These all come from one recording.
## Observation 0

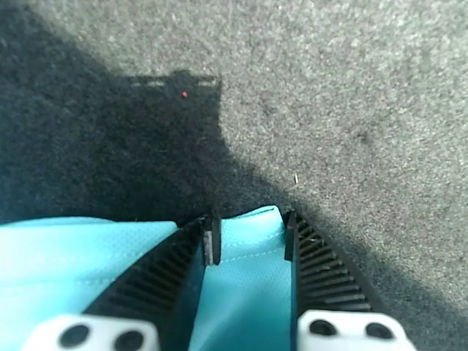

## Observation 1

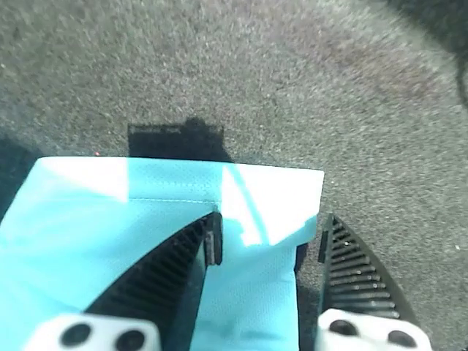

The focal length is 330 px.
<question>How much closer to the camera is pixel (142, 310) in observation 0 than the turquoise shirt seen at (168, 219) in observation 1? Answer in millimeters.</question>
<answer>54</answer>
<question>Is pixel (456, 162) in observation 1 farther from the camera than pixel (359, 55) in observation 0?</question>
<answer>Yes.</answer>
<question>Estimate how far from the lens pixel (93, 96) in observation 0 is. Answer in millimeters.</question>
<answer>122</answer>
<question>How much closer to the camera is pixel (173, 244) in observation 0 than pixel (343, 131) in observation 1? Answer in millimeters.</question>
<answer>28</answer>
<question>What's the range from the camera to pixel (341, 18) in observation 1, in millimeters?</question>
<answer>128</answer>
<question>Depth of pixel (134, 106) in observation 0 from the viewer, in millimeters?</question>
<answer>123</answer>
